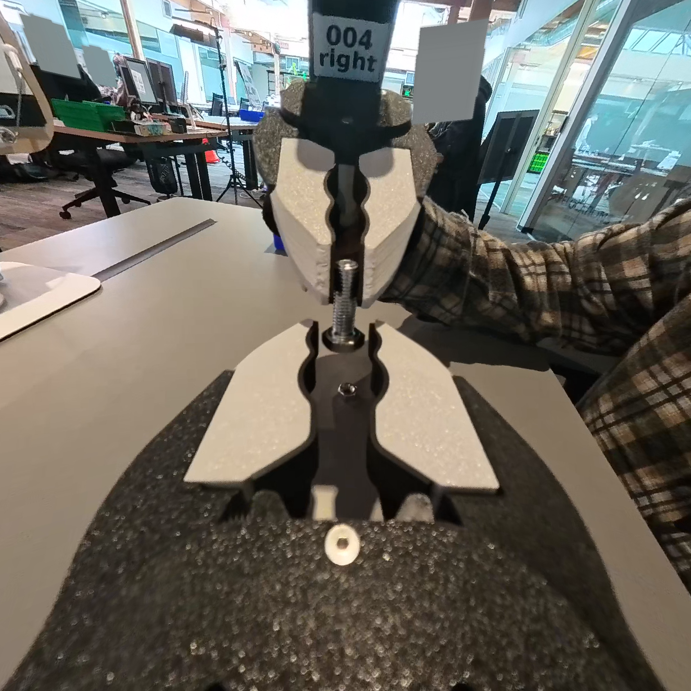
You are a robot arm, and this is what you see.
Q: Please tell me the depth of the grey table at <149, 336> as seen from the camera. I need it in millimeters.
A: 311 millimeters
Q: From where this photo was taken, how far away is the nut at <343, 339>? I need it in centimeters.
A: 11.5 centimeters
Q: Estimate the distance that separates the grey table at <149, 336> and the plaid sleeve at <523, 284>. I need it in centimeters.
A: 40.9 centimeters
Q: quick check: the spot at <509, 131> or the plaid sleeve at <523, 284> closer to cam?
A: The plaid sleeve at <523, 284>
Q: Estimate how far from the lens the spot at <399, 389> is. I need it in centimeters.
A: 8.8 centimeters
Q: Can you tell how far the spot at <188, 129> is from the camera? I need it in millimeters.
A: 2373 millimeters
